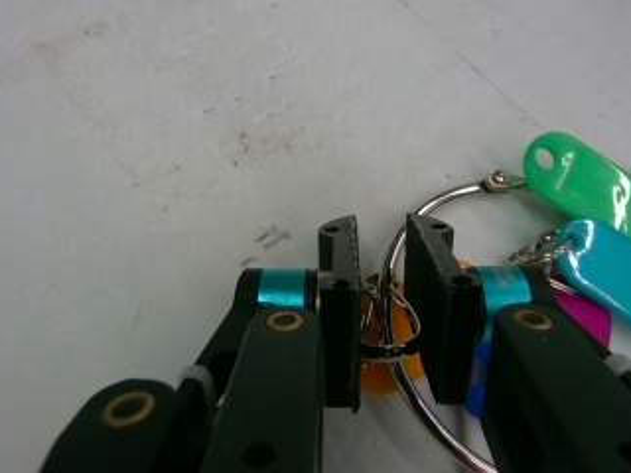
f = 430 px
**Can you tell how far the point at x=334, y=393 is from the camera (cm)? Return JSON.**
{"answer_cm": 7.7}

**camera distance: the point at x=60, y=95 less than the point at x=474, y=50? Return JSON.**
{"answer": true}

**Measure the straight-line distance from the point at x=211, y=259 to the point at x=484, y=213. Give it in cm. Return JSON.**
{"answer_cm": 8.0}

**How far off is the point at x=484, y=213 from whoever took this picture (cm)? Return JSON.**
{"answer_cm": 12.7}

**Let me know the depth of the point at x=513, y=66. Give it in cm. Return JSON.**
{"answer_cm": 15.8}

**In terms of depth, which comes first from the camera: the point at x=211, y=259 or the point at x=568, y=71? Return JSON.**
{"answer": "point at x=211, y=259"}

**Give an estimate of the distance between the point at x=513, y=66 and the point at x=60, y=95. Give it in cm. Return JSON.**
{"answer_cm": 15.6}

